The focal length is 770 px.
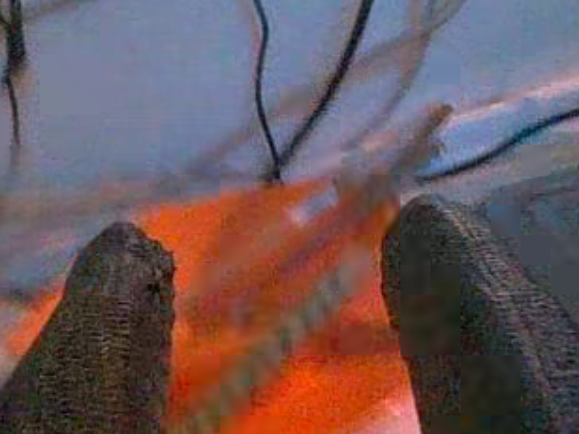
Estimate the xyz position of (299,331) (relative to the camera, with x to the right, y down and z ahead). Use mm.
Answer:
(3, 32, 211)

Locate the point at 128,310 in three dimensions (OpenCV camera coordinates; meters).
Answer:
(-0.017, 0.010, 0.080)

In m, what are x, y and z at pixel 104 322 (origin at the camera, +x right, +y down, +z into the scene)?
(-0.019, 0.011, 0.077)

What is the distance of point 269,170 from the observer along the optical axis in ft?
1.68

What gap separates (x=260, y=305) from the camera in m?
0.36

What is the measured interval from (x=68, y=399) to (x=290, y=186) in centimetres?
35.3

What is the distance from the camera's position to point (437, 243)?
3.58 inches

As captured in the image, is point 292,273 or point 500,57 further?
point 500,57

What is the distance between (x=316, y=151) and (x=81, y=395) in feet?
1.49

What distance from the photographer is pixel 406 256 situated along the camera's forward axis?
9.8 cm

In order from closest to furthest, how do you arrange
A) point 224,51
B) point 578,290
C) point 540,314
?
point 540,314, point 578,290, point 224,51

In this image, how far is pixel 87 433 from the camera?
0.210 feet

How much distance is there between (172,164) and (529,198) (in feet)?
0.76

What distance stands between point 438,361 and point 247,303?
0.916 feet

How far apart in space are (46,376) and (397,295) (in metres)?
0.05

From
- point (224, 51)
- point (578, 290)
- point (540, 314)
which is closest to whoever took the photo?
point (540, 314)

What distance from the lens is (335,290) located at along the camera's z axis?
0.718 ft

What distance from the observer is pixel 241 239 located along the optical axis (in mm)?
403

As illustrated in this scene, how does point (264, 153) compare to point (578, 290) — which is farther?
point (264, 153)

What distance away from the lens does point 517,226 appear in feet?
1.40

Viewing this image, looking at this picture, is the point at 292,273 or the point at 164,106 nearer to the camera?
the point at 292,273

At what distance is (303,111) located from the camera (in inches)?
19.70

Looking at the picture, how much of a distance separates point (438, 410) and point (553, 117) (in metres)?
0.45
